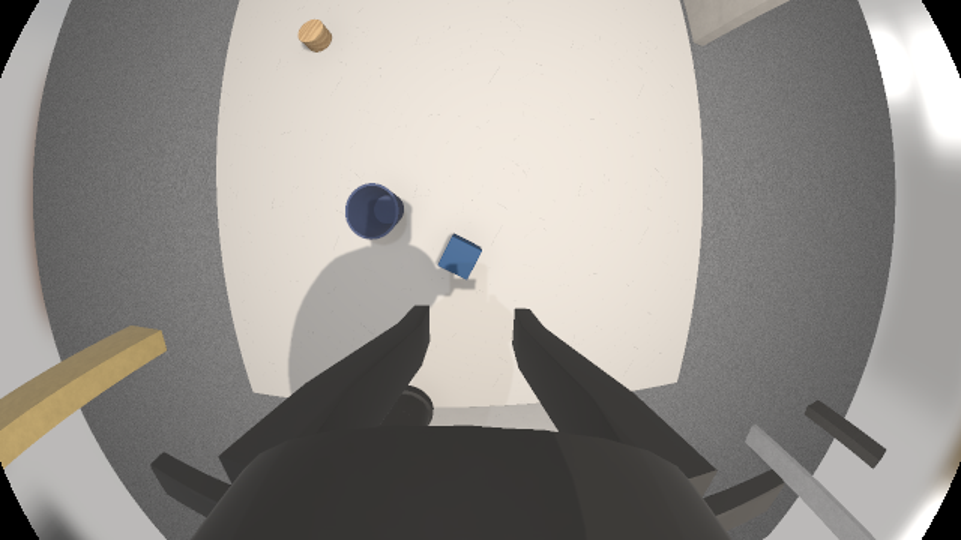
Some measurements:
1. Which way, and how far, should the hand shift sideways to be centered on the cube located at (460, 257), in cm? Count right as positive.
-1.7
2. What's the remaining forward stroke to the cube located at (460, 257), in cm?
26.6
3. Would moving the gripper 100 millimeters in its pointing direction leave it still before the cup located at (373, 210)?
Yes.
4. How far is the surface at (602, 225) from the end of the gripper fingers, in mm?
368
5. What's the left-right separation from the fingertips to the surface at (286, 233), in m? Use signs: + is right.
-0.289
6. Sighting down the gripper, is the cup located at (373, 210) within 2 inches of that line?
No.
